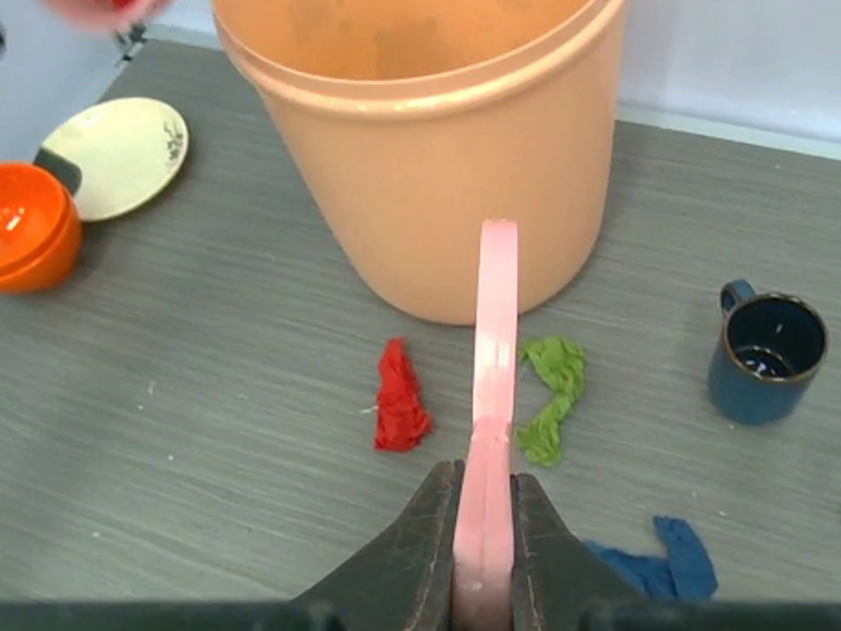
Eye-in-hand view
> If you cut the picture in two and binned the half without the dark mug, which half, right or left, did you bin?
left
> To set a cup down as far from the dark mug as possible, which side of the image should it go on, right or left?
left
